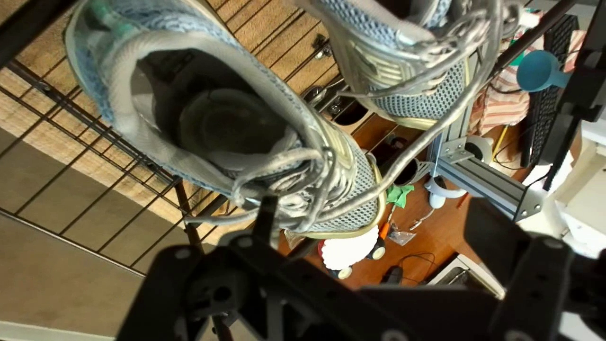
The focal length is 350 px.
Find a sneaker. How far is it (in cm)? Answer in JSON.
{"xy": [205, 110], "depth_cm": 20.7}
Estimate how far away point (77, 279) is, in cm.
143.3
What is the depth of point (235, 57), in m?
0.156
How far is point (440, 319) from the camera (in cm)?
8.5
